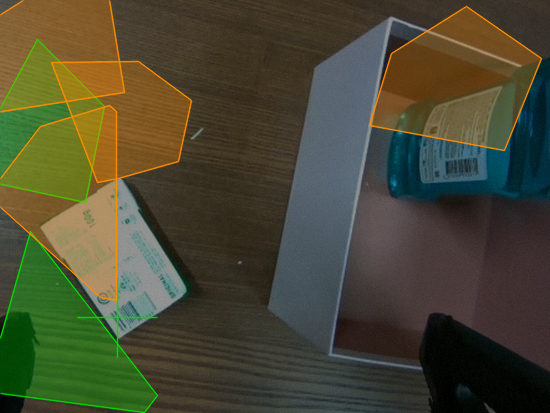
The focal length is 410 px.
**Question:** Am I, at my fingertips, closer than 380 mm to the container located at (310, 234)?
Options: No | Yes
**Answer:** Yes

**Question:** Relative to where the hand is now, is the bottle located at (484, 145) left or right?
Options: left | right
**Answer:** right

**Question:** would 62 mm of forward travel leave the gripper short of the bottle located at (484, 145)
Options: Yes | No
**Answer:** Yes

